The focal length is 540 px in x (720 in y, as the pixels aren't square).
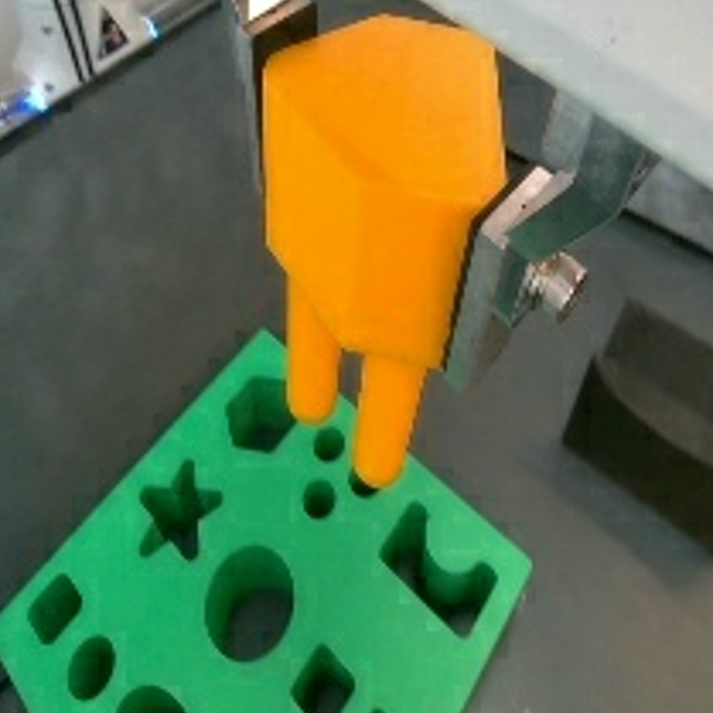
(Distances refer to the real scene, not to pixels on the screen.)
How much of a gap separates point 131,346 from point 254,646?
182mm

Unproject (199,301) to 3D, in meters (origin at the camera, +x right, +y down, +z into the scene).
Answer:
(-0.123, -0.032, 0.415)

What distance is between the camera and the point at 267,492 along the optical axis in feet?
1.125

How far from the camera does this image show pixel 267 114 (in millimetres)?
134

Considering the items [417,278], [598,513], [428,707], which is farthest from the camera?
[598,513]

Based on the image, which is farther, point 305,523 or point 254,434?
point 254,434

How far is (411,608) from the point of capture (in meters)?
0.305

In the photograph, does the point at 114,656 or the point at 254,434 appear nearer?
the point at 114,656

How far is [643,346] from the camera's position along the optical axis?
435mm

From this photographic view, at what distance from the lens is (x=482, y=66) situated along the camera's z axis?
146 mm

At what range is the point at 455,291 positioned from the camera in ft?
0.410

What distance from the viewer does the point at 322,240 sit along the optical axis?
12.9cm

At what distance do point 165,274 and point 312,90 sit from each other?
302 millimetres

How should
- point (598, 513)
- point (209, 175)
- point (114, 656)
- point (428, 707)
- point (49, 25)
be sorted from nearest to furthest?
point (428, 707)
point (114, 656)
point (598, 513)
point (209, 175)
point (49, 25)

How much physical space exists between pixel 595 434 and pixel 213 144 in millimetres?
336

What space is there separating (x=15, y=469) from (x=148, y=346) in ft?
0.348

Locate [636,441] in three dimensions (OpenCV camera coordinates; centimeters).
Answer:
(19.0, 4.4, 36.8)

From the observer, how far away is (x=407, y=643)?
296mm

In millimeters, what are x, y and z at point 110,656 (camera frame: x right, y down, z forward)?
(-146, 134, 308)

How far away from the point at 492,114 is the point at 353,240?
0.153 feet

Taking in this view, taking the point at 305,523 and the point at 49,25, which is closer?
the point at 305,523

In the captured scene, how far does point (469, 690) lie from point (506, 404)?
0.638 feet

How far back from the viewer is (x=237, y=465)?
35.4 centimetres
